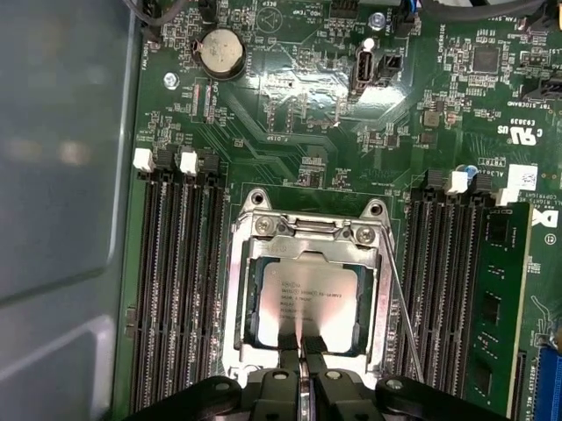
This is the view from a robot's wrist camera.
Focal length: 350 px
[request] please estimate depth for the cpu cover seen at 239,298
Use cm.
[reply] 16.5cm
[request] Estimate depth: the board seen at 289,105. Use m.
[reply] 0.164m
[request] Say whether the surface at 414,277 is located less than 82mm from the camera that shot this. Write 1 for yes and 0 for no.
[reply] 0
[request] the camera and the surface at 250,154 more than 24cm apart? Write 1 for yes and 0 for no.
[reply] 0
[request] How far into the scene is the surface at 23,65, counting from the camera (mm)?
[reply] 102mm
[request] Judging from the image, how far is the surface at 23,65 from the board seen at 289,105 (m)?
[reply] 0.102m
